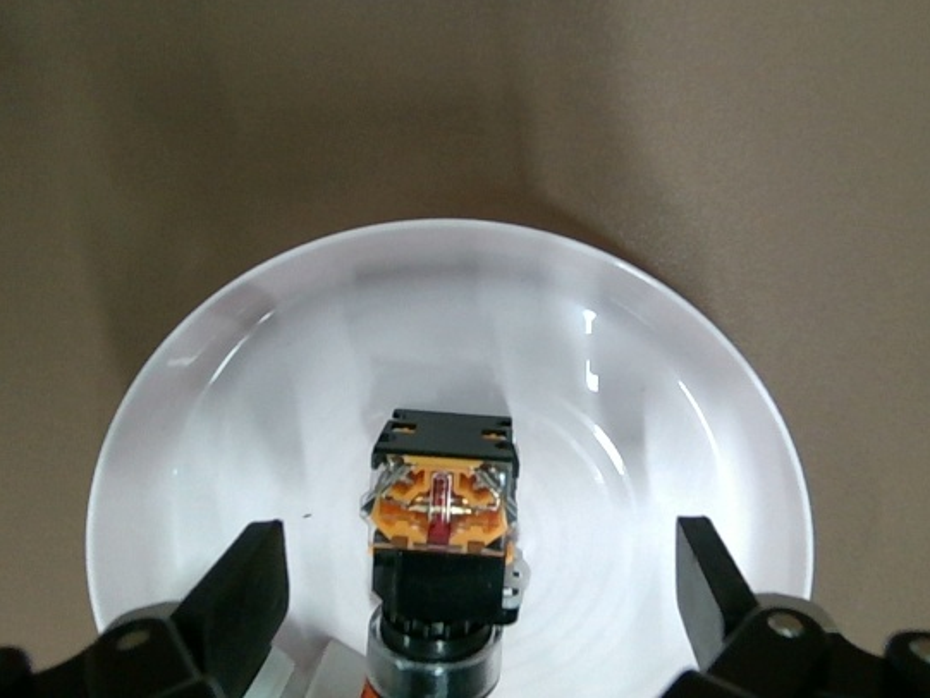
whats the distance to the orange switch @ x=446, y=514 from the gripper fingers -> Around 1.3 centimeters to the orange switch @ x=446, y=514.
